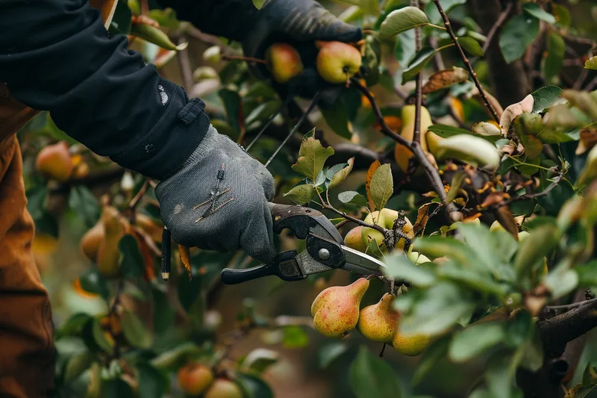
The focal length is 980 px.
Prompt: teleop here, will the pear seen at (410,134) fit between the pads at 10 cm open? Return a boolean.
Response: true

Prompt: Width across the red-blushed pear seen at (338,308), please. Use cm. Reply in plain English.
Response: About 5.1 cm.

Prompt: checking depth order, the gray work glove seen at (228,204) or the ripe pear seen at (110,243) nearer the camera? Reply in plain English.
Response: The closer one is the gray work glove.

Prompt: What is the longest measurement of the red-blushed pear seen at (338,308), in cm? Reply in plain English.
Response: Roughly 7.5 cm.

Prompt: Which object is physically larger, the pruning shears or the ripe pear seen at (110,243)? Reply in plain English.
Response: The pruning shears is the bigger object.

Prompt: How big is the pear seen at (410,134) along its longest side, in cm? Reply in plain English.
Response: It measures roughly 8.7 cm.

